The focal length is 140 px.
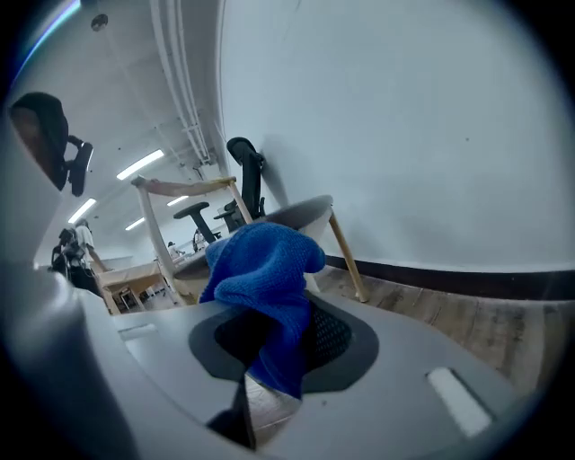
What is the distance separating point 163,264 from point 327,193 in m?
0.628

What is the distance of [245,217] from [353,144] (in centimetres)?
48.4

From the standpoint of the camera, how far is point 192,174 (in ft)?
12.611

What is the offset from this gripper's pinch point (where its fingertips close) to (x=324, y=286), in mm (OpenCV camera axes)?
(205, 262, 566)

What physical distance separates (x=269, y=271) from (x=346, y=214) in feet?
1.785

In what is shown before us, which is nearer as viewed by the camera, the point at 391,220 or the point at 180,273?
the point at 180,273

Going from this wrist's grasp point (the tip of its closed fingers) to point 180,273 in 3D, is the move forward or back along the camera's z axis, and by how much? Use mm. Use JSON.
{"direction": "forward", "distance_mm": 93}

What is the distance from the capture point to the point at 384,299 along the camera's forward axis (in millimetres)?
393

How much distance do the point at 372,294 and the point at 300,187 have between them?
639 millimetres

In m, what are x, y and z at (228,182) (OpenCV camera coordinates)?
(-0.245, -0.184, 0.532)

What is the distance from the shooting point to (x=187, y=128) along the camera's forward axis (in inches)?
73.31

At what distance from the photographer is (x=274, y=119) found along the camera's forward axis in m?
0.651

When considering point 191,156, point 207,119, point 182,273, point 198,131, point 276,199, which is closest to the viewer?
point 182,273

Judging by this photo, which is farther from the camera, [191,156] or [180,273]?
[191,156]

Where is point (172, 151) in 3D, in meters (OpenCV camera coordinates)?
(-3.039, -2.002, 2.713)

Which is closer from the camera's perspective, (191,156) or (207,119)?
(207,119)

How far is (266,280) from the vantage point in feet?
0.238

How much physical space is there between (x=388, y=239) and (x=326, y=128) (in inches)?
17.76

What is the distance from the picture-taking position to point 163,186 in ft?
1.028

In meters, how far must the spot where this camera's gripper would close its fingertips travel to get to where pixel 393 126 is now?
0.427

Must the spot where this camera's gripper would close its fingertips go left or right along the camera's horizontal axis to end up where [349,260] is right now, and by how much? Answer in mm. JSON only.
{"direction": "right", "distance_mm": 216}

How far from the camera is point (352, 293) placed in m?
0.517

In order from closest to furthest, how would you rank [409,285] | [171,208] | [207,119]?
[409,285] → [207,119] → [171,208]

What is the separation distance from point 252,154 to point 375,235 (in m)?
0.857

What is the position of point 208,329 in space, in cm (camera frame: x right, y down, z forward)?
(-3.6, 4.8, 4.9)

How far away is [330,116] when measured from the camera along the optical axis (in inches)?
14.88

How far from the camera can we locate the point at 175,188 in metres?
0.360
